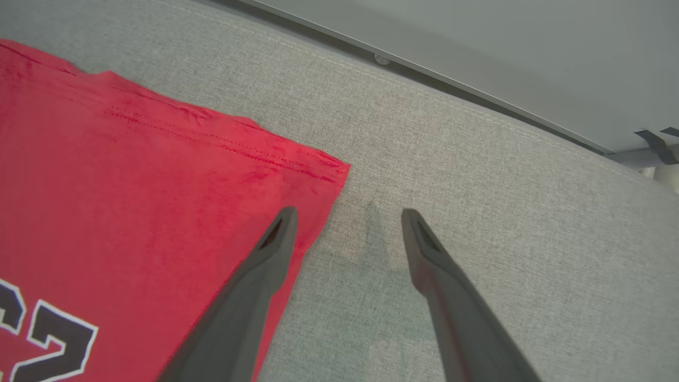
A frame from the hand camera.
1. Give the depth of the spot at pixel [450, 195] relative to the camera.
It's 0.179 metres away.
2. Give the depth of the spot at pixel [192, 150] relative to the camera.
It's 0.163 metres away.
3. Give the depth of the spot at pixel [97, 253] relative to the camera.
It's 0.149 metres away.
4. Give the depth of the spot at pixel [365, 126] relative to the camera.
It's 0.180 metres away.
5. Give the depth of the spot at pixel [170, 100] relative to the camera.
It's 0.166 metres away.
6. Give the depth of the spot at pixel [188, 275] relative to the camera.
It's 0.153 metres away.
